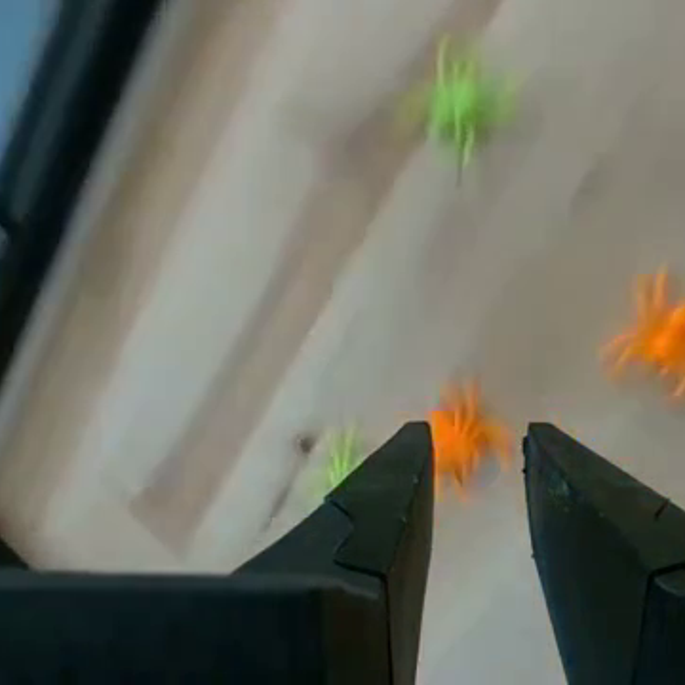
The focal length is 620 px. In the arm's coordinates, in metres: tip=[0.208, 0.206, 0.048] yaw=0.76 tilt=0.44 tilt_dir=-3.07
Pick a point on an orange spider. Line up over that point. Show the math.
Orange spider: at (469, 434)
Where the gripper would land: (542, 403)
Error right in the image ≈ -0.020 m
Error up in the image ≈ -0.010 m
Image right, in the arm's axes = (cos(yaw), sin(yaw)) = (cos(0.76), sin(0.76)) = (0.725, 0.689)
Image up, in the arm's axes = (-sin(yaw), cos(yaw)) = (-0.689, 0.725)
Move = error right × image right + error up × image up = -0.020 × (0.725, 0.689) + (-0.010) × (-0.689, 0.725) = (-0.008, -0.021) m
Target = tip + move = (0.208, 0.206) + (-0.008, -0.021) = (0.200, 0.185) m
Length of the move = √((-0.008)² + (-0.021)²) = 0.022 m
Already lined up (within 0.02 m)? 0.022 ≥ 0.02, so no
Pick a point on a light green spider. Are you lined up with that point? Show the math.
Light green spider: at (345, 438)
Where the gripper would land: (542, 403)
Error right in the image ≈ -0.058 m
Error up in the image ≈ -0.014 m
Image right, in the arm's axes = (cos(yaw), sin(yaw)) = (cos(0.76), sin(0.76)) = (0.725, 0.689)
Image up, in the arm's axes = (-sin(yaw), cos(yaw)) = (-0.689, 0.725)
Move = error right × image right + error up × image up = -0.058 × (0.725, 0.689) + (-0.014) × (-0.689, 0.725) = (-0.032, -0.050) m
Target = tip + move = (0.208, 0.206) + (-0.032, -0.050) = (0.176, 0.156) m
Length of the move = √((-0.032)² + (-0.050)²) = 0.059 m
Lined up (within 0.02 m)? 0.059 ≥ 0.02, so no
